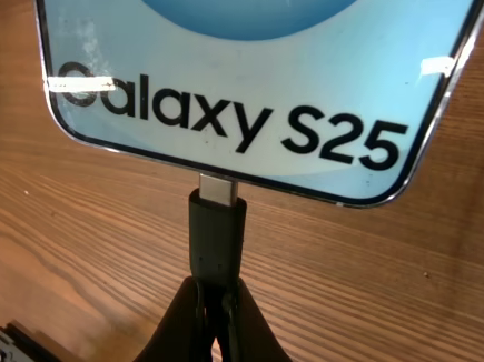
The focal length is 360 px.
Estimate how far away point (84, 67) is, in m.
0.068
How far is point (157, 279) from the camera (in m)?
0.386
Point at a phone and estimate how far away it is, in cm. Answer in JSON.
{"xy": [260, 73], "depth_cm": 5.9}
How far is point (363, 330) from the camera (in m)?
0.279
